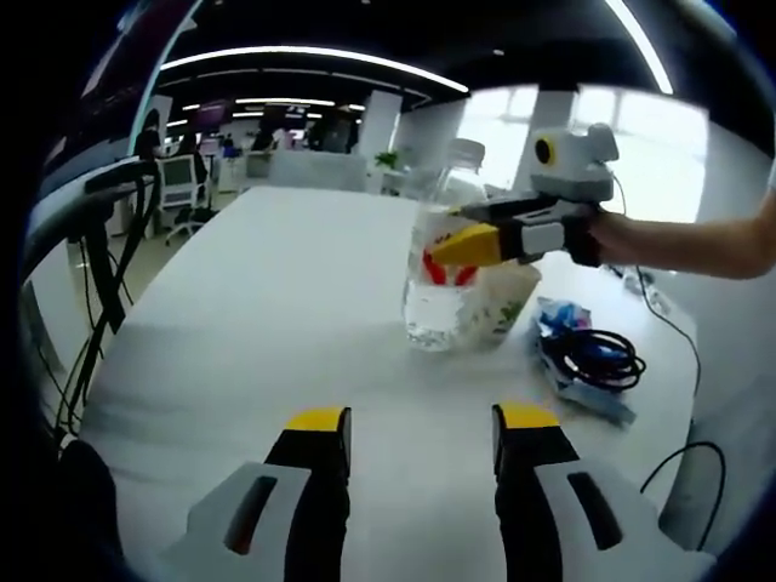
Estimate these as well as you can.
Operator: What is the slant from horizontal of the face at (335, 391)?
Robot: Roughly 0 deg
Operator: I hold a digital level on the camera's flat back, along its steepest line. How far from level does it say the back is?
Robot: Roughly 62 deg
